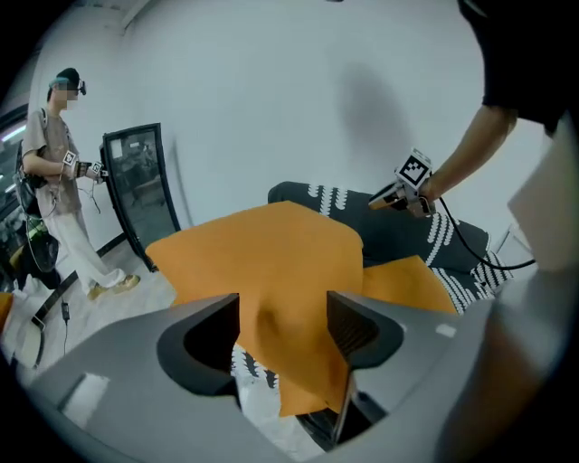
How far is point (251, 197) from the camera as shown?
2.555ft

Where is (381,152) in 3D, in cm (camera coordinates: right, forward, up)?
(42.2, 49.7, 35.7)

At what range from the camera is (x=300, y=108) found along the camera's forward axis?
49.4cm

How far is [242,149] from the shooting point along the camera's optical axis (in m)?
0.65

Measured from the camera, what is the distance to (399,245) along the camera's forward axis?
0.57 meters

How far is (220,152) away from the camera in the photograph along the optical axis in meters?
0.68

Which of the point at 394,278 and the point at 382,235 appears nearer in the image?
the point at 394,278

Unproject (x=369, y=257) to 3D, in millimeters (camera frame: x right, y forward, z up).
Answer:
(411, 624, -134)

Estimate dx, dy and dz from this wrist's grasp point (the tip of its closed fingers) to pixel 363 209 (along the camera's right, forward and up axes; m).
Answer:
(0.333, 0.461, 0.152)

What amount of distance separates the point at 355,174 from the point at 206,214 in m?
1.01

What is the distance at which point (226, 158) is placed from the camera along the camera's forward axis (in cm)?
69.3

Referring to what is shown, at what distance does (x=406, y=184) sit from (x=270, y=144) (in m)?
0.60

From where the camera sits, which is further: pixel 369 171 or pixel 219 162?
pixel 219 162

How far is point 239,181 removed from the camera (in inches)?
29.37

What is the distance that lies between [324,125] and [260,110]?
1.051ft

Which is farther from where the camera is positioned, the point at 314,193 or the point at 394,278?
the point at 314,193

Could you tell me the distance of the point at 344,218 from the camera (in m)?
0.60

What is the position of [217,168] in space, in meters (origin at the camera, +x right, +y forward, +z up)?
(-0.431, 0.736, 0.381)

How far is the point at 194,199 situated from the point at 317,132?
0.93 meters

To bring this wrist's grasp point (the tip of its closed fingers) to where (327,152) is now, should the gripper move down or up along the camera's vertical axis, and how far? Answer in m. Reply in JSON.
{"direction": "up", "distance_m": 0.417}

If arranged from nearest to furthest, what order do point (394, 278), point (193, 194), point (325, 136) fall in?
point (394, 278), point (325, 136), point (193, 194)

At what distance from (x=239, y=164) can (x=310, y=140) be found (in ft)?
1.32

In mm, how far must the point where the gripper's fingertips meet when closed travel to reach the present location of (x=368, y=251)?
643

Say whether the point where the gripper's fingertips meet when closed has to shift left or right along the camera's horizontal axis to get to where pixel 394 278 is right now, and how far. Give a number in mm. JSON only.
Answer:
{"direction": "right", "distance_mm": 273}

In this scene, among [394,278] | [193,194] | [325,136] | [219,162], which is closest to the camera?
[394,278]

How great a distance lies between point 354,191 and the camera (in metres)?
0.61

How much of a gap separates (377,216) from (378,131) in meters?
0.39
